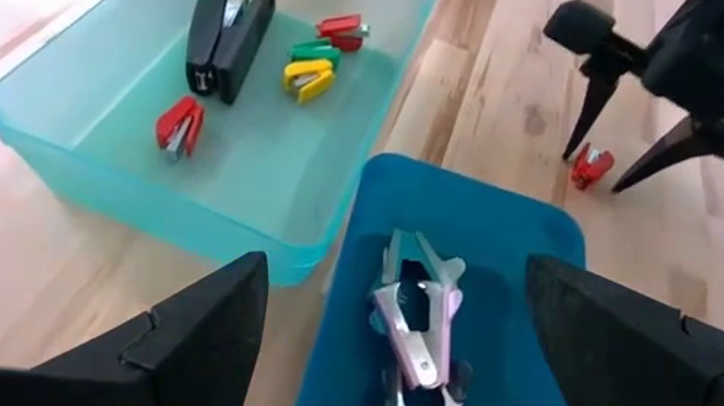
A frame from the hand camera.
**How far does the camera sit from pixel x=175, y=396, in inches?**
2.5 in

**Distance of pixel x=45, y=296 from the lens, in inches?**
9.7 in

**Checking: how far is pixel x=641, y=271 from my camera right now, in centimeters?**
34.7 cm

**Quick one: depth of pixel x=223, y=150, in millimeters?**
321 mm

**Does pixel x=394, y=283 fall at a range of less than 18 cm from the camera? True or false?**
False

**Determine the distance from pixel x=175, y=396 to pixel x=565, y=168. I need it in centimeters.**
38.1 cm

